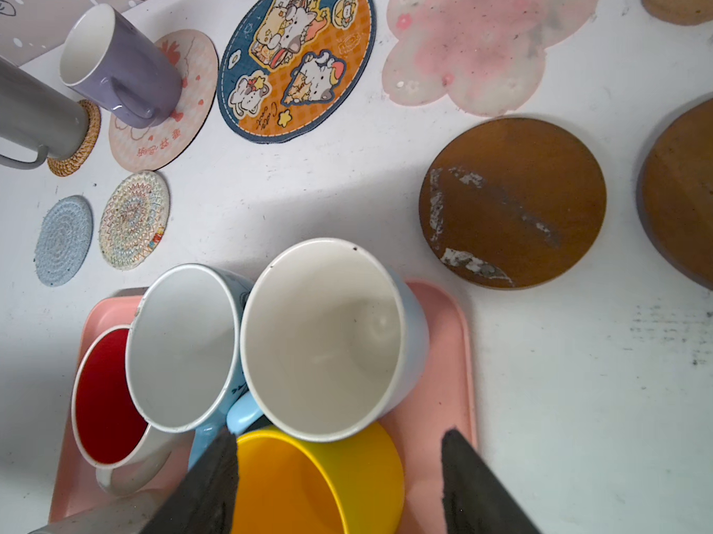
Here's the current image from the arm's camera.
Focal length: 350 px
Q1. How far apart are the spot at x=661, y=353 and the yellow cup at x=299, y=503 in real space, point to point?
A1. about 22.7 centimetres

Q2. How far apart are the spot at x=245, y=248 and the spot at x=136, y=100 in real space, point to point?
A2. about 19.5 centimetres

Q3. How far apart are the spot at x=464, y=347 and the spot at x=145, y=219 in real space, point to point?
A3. about 34.0 centimetres

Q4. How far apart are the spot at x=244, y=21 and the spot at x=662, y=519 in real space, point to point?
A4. about 49.7 centimetres

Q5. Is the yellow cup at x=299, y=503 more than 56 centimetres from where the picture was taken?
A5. no

